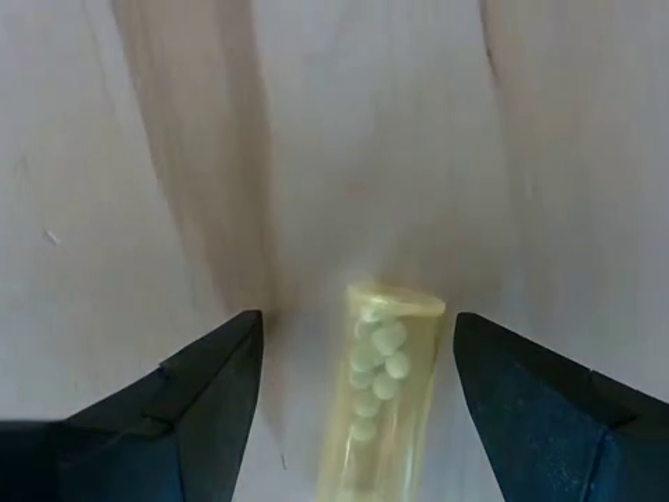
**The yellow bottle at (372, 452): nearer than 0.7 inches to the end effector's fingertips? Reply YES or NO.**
NO

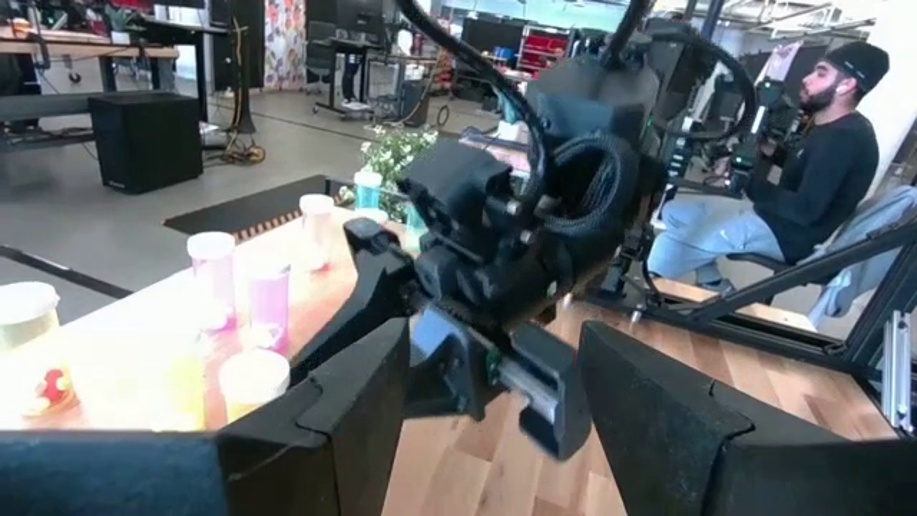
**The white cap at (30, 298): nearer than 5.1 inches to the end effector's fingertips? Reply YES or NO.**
NO

